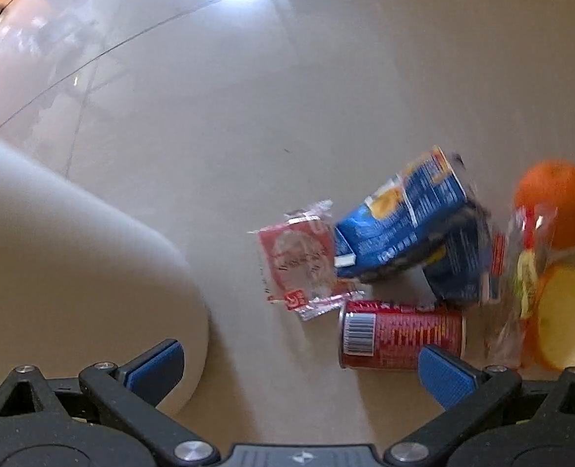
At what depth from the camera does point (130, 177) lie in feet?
1.451

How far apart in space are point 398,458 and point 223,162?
37.8 centimetres

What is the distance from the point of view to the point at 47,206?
0.163m

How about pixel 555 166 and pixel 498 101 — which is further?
pixel 498 101

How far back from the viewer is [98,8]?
66.5 centimetres

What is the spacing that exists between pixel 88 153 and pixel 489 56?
0.565 meters

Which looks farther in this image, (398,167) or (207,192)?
(207,192)

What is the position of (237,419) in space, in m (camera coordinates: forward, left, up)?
(0.321, 0.051, -0.182)

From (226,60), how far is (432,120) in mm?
281

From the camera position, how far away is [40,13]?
866 millimetres

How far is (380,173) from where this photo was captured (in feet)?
1.115

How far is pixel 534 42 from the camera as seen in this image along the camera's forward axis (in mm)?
323

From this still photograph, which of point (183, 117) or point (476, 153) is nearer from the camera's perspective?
point (476, 153)

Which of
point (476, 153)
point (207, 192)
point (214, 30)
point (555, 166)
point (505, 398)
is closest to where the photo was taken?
point (505, 398)

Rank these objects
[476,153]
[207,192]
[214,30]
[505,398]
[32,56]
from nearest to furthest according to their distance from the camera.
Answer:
1. [505,398]
2. [476,153]
3. [207,192]
4. [214,30]
5. [32,56]

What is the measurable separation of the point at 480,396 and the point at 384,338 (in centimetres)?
18.3

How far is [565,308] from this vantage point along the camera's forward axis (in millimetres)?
236

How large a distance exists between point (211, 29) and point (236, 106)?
0.178 meters

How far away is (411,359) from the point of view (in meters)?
0.239

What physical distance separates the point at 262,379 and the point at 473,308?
201 millimetres

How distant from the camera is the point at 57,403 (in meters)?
0.063

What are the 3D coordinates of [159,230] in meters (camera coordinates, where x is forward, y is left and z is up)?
(0.400, 0.148, 0.005)

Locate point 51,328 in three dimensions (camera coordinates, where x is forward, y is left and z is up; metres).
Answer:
(0.148, 0.119, -0.046)
